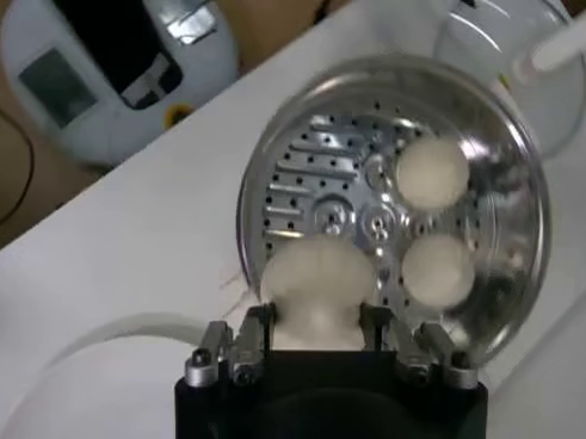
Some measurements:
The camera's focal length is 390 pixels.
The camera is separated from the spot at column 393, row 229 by 414 millimeters.
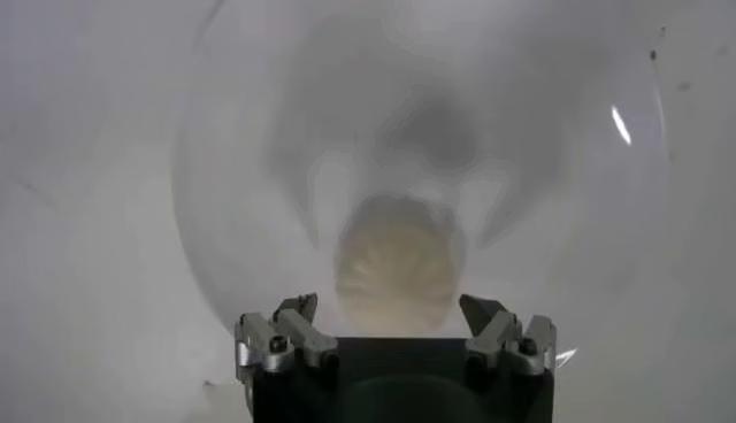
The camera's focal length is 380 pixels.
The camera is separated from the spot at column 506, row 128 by 249 millimeters.
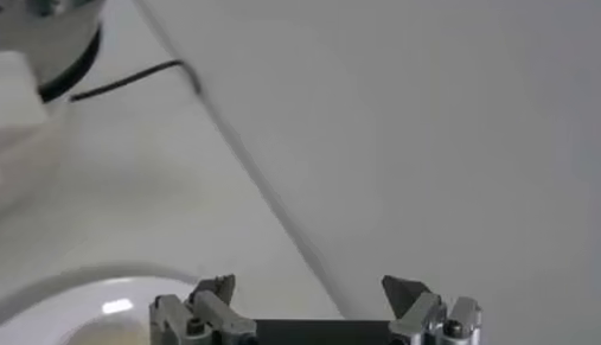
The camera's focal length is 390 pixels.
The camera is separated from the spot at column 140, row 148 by 456 millimeters.
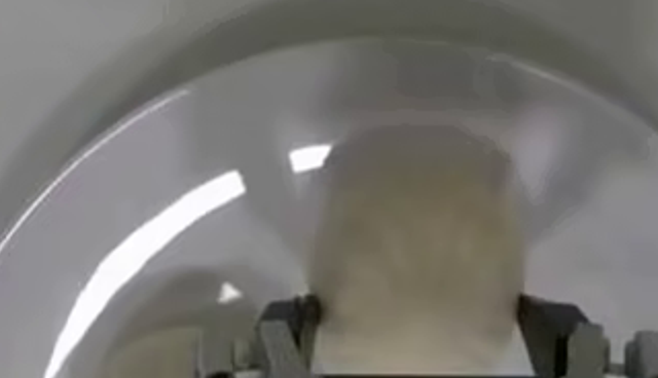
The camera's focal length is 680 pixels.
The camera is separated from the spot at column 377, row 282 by 232 millimeters.
